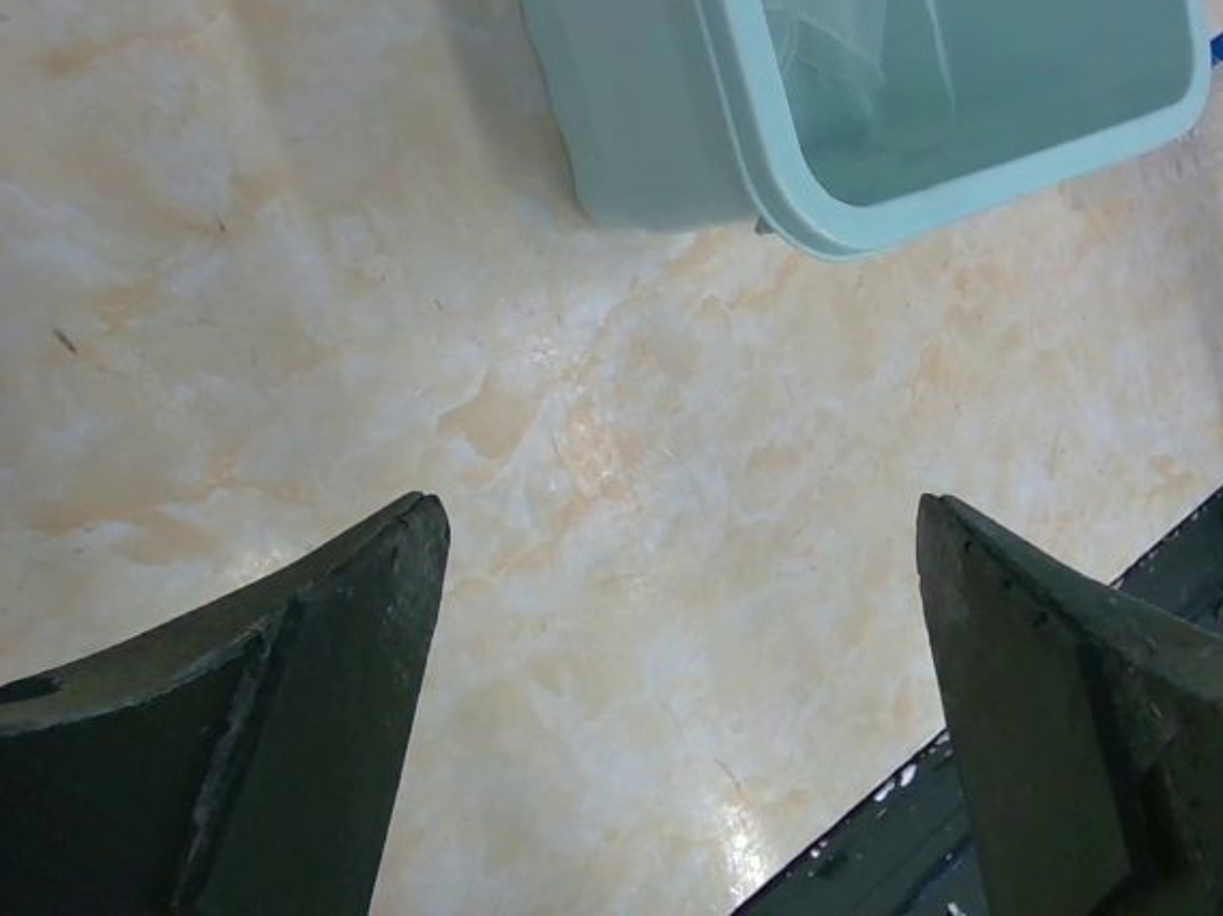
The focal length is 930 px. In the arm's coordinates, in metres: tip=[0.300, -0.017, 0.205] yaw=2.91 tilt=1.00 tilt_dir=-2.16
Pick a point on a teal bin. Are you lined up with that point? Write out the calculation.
Teal bin: at (1026, 69)
Where the gripper would land if it went straight down: (403, 472)
Gap right in the picture ≈ 0.234 m
Gap up in the picture ≈ 0.164 m
Picture right, in the arm's axes = (cos(yaw), sin(yaw)) = (cos(2.91), sin(2.91)) = (-0.973, 0.230)
Picture up, in the arm's axes = (-sin(yaw), cos(yaw)) = (-0.230, -0.973)
Move = gap right × picture right + gap up × picture up = 0.234 × (-0.973, 0.230) + 0.164 × (-0.230, -0.973) = (-0.265, -0.106) m
Goal = tip + move = (0.300, -0.017) + (-0.265, -0.106) = (0.035, -0.123) m
Length of the move = √((-0.265)² + (-0.106)²) = 0.285 m
Lined up (within 0.02 m)? 0.285 ≥ 0.02, so no
